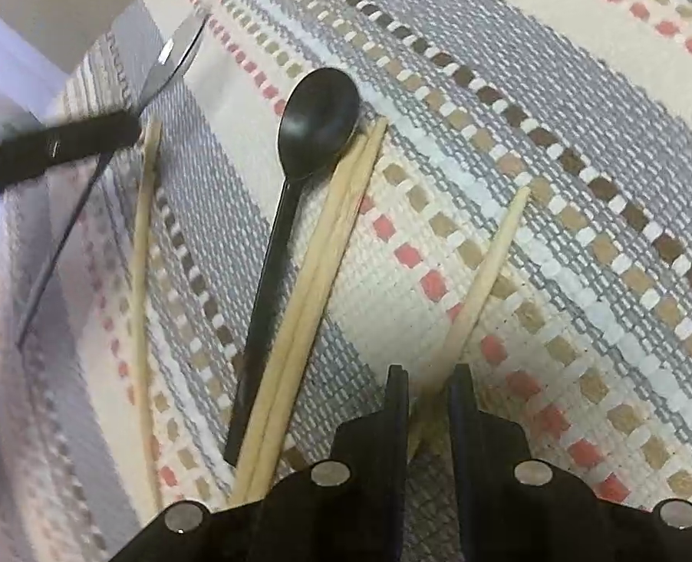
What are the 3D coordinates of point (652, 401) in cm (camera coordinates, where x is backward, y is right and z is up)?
(-10.3, 7.9, -3.3)

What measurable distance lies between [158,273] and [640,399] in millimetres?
186

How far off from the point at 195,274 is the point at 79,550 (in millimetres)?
160

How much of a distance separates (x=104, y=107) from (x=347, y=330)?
243 millimetres

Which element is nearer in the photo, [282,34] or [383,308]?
[383,308]

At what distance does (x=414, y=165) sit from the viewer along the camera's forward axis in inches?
5.98

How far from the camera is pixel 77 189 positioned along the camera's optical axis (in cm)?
25.7

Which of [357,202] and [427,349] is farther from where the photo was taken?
[357,202]

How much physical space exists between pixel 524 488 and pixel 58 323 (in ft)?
0.814

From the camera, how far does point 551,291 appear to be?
0.122 metres

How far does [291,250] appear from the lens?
0.542ft

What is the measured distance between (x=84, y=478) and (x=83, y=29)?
752mm

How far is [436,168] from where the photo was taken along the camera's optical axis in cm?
14.8

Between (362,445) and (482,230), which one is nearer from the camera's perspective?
(362,445)

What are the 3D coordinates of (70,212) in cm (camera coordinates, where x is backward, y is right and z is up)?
(-25.2, -17.1, 3.9)

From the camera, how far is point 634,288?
0.112 m

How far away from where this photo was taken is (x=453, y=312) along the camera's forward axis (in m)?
0.134

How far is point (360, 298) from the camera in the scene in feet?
0.485

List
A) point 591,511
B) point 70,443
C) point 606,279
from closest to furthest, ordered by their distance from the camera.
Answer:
point 591,511 → point 606,279 → point 70,443

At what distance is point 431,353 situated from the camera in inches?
5.25

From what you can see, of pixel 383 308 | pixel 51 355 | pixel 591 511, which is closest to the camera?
pixel 591 511

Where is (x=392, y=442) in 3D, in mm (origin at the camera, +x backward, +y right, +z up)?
(-92, 9, -33)

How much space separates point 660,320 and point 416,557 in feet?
0.319
